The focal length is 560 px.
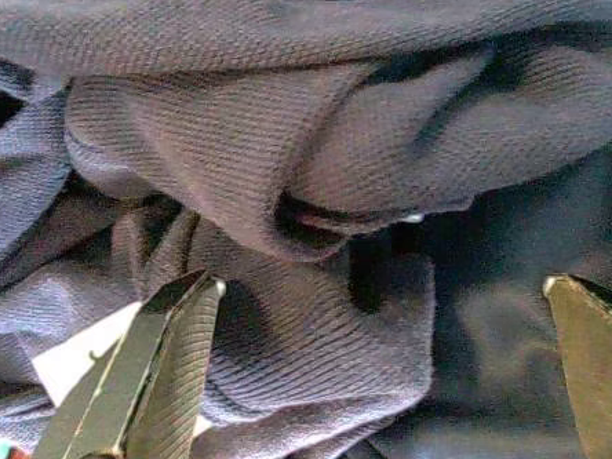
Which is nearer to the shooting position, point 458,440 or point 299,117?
point 299,117

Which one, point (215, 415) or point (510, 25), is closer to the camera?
point (510, 25)

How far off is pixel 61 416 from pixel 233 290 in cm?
4.3

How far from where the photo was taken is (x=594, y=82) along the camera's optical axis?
3.26 inches

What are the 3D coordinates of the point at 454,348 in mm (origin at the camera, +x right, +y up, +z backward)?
(32, -26, -120)

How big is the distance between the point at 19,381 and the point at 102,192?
0.053 m

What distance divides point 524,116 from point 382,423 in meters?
0.069

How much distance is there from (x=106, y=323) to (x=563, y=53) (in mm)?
104

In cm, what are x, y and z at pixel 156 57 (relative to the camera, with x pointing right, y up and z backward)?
(-2.2, 2.5, -8.4)

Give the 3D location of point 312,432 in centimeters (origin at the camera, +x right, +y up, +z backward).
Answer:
(0.1, -4.0, -11.3)

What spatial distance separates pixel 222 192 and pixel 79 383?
3.2cm

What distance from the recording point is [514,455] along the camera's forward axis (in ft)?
0.355

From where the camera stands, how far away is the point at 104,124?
3.94 inches

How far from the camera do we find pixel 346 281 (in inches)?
3.96

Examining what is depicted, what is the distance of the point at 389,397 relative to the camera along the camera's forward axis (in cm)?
10.1

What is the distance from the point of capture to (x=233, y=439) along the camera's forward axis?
0.405ft

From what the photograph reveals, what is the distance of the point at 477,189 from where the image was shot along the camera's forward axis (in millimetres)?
82

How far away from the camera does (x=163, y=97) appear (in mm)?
90

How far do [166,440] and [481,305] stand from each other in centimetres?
6.9

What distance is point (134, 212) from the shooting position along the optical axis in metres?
0.126

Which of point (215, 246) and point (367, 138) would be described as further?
point (215, 246)
